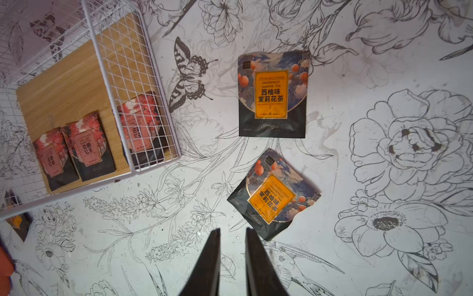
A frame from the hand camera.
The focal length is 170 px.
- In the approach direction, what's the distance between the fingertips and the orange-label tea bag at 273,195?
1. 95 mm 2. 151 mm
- 1
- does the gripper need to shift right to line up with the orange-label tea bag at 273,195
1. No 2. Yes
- 2
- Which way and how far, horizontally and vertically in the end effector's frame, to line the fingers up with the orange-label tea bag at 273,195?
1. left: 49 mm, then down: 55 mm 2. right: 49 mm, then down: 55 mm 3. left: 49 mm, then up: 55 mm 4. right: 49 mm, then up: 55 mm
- 2
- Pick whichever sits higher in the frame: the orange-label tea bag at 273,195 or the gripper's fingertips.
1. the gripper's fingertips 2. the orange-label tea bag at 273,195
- 2
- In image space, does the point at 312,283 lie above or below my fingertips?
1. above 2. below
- 2
